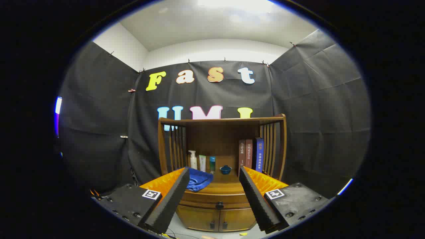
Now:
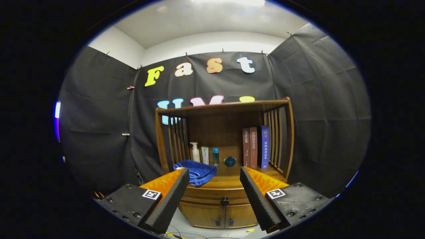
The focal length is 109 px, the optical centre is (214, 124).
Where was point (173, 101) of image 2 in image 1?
[173, 108]
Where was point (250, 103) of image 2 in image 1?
[247, 119]
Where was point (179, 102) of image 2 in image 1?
[179, 109]
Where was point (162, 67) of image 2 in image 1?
[164, 73]
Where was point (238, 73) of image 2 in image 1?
[238, 84]
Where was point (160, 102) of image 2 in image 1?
[160, 107]
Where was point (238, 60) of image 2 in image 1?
[239, 70]
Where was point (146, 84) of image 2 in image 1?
[147, 88]
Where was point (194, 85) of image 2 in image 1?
[194, 93]
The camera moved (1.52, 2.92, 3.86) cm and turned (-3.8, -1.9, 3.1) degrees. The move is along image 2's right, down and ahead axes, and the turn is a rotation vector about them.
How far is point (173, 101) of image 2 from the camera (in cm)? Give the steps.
In image 1: (173, 108)
Lens distortion: too large to triangulate
Estimated depth ≈ 113.9 cm
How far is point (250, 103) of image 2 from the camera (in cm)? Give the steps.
In image 1: (247, 119)
Lens distortion: small
Without the rotation = (247, 119) rotated by (3.8, 1.9, -3.1) degrees = (251, 110)
Disparity in y = 110 - 103 = 7 px, too small to triangulate
Estimated depth ≈ 37.8 cm
